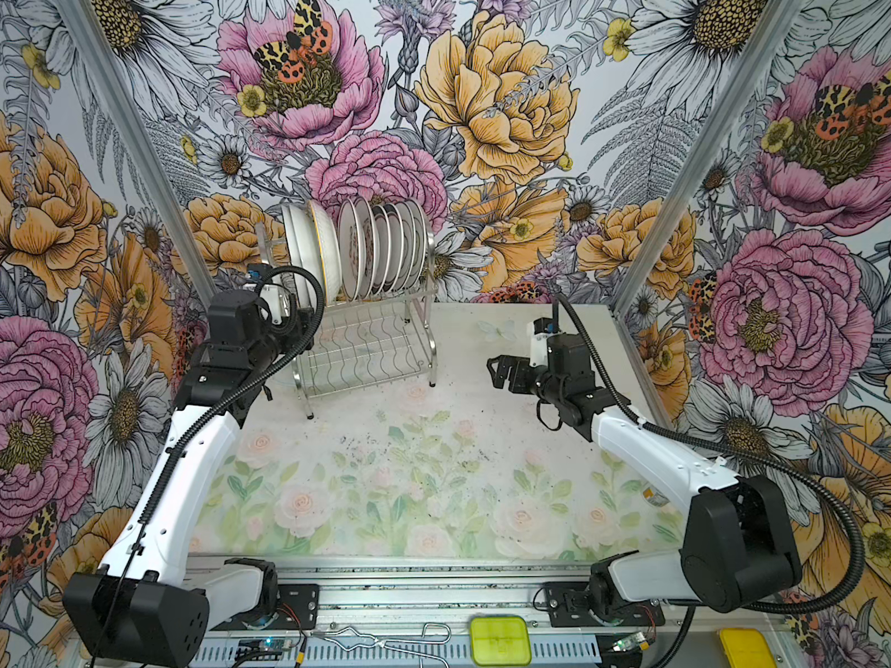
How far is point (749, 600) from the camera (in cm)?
42.9
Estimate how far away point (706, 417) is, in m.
0.931
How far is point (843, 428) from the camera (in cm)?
64.9
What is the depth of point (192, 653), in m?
0.432
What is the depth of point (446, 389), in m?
1.065
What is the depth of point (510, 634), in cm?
72.0
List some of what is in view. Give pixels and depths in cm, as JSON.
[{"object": "small green circuit board", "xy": [254, 644], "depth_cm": 72.5}, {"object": "bent metal wire hook", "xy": [348, 638], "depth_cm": 72.7}, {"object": "yellow box", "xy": [744, 647], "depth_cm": 70.7}, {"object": "green square lid box", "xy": [497, 641], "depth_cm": 70.5}]
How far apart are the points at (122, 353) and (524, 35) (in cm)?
98.8
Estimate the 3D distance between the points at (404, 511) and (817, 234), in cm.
86.6
